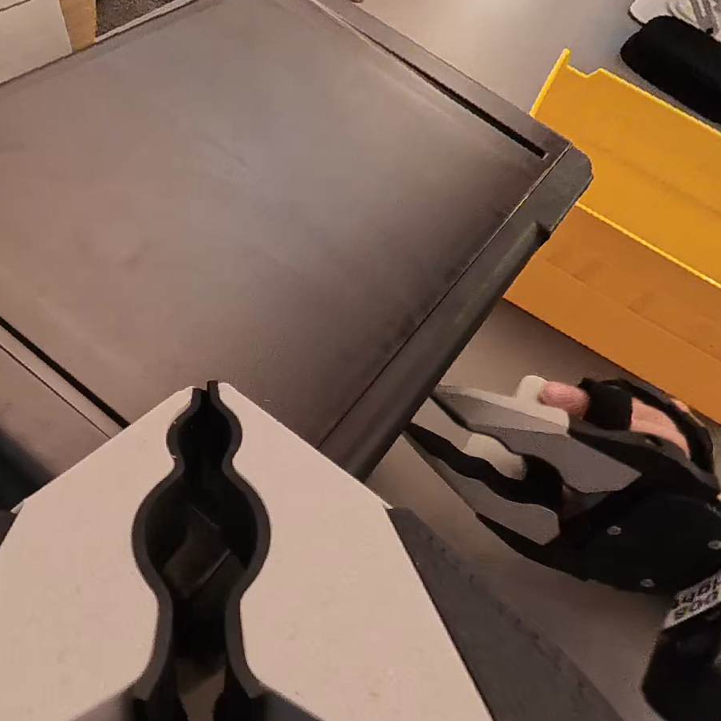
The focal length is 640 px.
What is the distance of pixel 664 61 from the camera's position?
1041 mm

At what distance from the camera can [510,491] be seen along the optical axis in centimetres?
36.0

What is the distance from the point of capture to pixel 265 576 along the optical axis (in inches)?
3.18

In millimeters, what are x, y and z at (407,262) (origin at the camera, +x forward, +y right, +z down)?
(217, 11, -29)

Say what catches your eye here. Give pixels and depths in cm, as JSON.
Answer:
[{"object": "black cabinet", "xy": [191, 181], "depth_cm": 19.9}]

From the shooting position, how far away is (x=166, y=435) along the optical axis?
0.355 ft

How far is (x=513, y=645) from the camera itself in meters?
0.077

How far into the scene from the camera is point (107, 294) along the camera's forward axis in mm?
160

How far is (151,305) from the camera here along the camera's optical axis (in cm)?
16.4

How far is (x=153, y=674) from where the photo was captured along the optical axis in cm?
6.4
